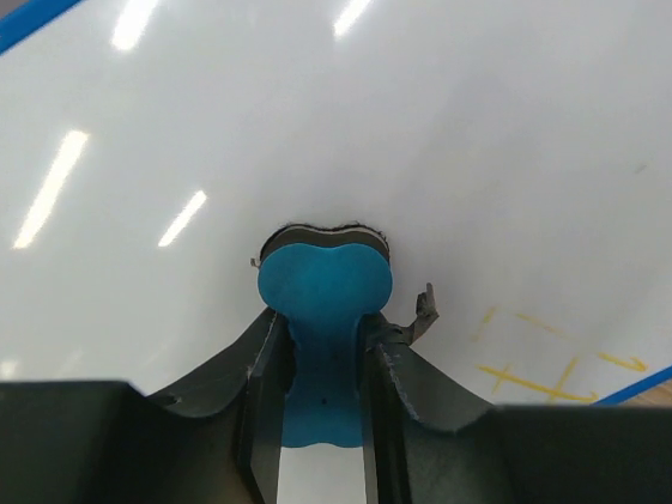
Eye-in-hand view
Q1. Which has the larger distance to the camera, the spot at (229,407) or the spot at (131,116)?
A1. The spot at (131,116)

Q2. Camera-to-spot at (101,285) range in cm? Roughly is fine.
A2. 15 centimeters

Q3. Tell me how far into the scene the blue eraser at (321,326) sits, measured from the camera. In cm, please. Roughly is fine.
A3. 13 centimeters

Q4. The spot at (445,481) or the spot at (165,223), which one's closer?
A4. The spot at (445,481)

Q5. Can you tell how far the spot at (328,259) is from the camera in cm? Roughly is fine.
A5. 12 centimeters

